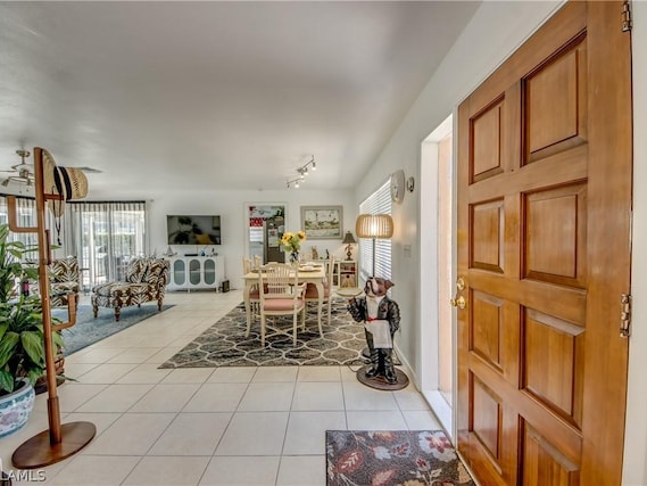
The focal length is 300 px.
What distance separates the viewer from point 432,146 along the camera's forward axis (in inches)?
88.8

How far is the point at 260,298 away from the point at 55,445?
1912 mm

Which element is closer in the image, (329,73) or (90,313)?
(329,73)

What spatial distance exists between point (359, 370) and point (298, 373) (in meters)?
0.56

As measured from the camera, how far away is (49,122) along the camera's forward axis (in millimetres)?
2824

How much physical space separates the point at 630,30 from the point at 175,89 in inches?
96.3

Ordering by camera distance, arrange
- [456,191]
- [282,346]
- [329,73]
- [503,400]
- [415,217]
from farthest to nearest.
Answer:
[282,346] > [415,217] > [329,73] > [456,191] > [503,400]

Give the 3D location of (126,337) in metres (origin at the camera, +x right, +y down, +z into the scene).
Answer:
(-2.50, 1.20, 3.82)

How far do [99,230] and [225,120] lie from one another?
6112 mm

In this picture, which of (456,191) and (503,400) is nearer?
(503,400)

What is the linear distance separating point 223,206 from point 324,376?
5560 mm

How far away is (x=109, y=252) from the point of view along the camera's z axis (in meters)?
7.03

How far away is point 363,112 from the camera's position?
2621mm

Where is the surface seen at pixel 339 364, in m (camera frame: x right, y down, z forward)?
(0.16, 1.19, 2.89)

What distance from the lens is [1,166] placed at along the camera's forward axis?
4.49 meters

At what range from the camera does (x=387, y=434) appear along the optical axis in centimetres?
187

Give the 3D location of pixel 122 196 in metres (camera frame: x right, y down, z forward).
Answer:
(-4.84, -1.12, 7.23)

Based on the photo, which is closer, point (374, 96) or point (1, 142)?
point (374, 96)

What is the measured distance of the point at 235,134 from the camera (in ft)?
10.5

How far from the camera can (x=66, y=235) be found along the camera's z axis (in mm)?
6941

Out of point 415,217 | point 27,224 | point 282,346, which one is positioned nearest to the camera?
point 415,217

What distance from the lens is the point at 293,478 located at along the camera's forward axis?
1.54 metres

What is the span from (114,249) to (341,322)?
19.5ft
